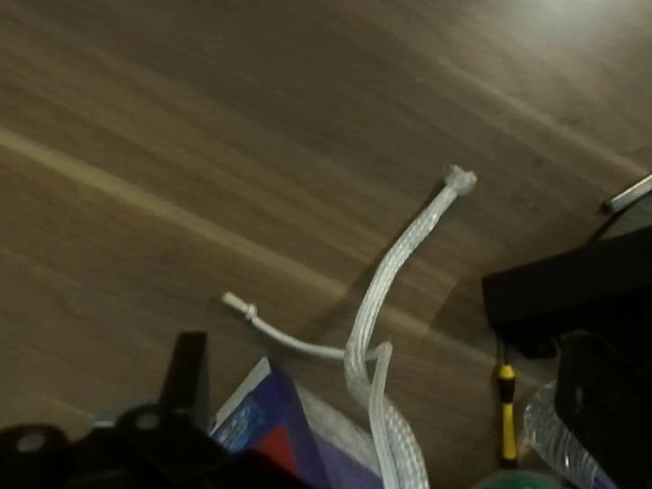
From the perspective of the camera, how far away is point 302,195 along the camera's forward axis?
1.494ft

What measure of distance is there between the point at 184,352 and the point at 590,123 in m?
0.413

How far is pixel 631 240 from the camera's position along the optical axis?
424mm

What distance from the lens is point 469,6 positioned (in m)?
0.449

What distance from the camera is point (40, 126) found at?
0.417 meters

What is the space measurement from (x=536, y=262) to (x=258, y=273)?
0.188 meters

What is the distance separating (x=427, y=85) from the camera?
45.5 cm

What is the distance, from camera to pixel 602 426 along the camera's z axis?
0.145 metres

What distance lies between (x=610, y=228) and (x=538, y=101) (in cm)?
10.9

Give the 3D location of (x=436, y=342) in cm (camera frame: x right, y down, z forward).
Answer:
(8.1, 7.3, 49.4)

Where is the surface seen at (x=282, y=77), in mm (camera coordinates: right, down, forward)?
(-29, -111, 438)

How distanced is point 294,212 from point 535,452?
26.8 centimetres

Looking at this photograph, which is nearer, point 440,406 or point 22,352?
point 22,352

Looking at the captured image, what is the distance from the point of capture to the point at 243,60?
43.1 centimetres

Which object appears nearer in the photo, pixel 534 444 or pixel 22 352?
pixel 22 352

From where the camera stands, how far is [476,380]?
0.506m

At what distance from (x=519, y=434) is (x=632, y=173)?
0.691 feet

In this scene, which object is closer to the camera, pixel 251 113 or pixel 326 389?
pixel 251 113

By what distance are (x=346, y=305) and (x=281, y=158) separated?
116 millimetres

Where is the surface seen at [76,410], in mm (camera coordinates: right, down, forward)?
(-181, 121, 457)

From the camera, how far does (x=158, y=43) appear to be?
0.420 metres
